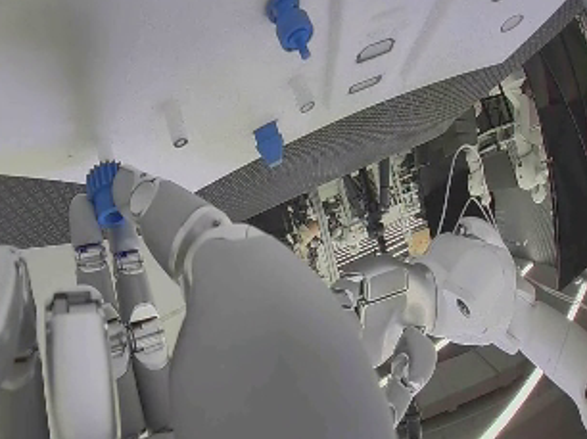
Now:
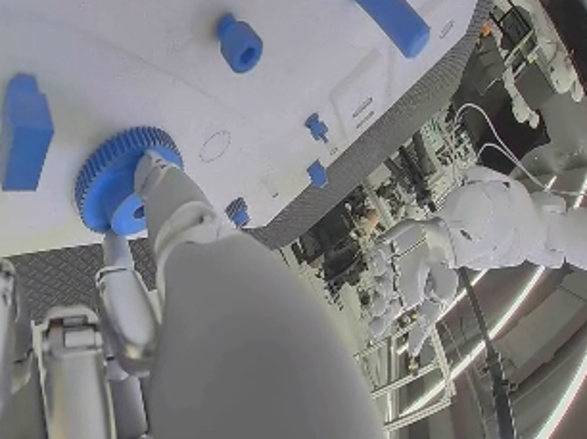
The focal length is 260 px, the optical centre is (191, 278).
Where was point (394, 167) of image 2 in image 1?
[352, 186]
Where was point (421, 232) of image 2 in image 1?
[403, 280]
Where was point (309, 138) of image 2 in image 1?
[273, 60]
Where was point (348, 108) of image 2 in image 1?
[354, 40]
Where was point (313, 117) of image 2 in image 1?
out of view
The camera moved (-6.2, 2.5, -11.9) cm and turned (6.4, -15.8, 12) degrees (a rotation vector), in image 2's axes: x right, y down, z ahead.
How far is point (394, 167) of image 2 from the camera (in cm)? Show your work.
Match in image 1: (352, 186)
Lens distortion: too large to triangulate
Depth by eye ≈ 65.5 cm
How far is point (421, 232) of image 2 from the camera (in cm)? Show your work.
Match in image 1: (403, 280)
Lens distortion: too large to triangulate
Depth by eye ≈ 24.5 cm
